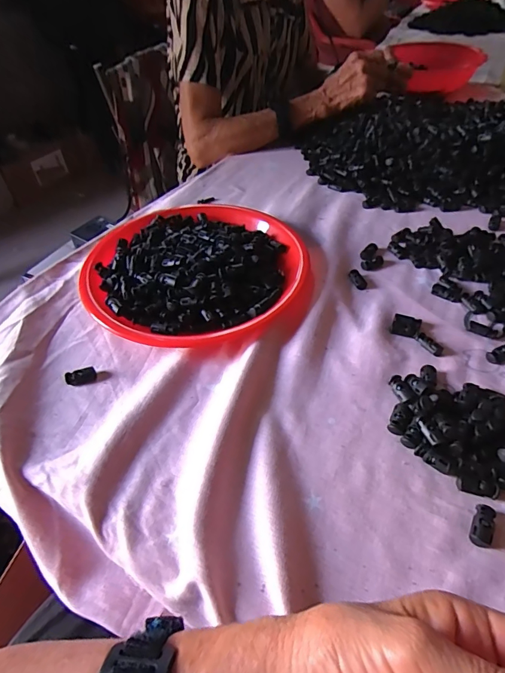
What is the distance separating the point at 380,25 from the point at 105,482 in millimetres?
1519

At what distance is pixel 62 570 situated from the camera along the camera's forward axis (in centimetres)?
30.4

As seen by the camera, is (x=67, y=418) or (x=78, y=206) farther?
(x=78, y=206)

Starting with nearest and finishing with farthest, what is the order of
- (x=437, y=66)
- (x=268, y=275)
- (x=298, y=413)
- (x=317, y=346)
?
(x=298, y=413)
(x=317, y=346)
(x=268, y=275)
(x=437, y=66)

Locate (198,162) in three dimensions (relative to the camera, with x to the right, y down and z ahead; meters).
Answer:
(-0.096, -0.312, 0.716)

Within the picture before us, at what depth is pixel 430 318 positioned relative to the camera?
42.3 cm

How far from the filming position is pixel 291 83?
2.912 feet

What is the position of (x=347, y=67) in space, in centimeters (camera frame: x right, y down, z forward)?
(15.8, -44.5, 66.3)

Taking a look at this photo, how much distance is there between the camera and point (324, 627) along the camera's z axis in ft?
0.602

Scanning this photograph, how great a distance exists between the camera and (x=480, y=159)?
0.570m

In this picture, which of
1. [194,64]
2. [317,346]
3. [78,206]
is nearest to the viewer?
[317,346]

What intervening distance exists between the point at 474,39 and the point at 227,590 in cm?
147.3

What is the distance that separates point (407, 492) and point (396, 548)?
0.140 ft

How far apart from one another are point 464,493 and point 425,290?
9.13 inches

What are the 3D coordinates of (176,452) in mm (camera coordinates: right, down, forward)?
(-63, 96, 334)

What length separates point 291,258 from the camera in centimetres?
47.3

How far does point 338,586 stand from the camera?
0.866ft

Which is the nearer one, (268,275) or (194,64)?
(268,275)

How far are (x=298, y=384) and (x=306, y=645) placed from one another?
21.3cm

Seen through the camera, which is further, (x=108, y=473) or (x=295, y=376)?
(x=295, y=376)

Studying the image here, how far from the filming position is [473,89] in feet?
2.798

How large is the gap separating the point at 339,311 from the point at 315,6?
1.206 metres

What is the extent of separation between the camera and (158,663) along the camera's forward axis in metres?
0.196
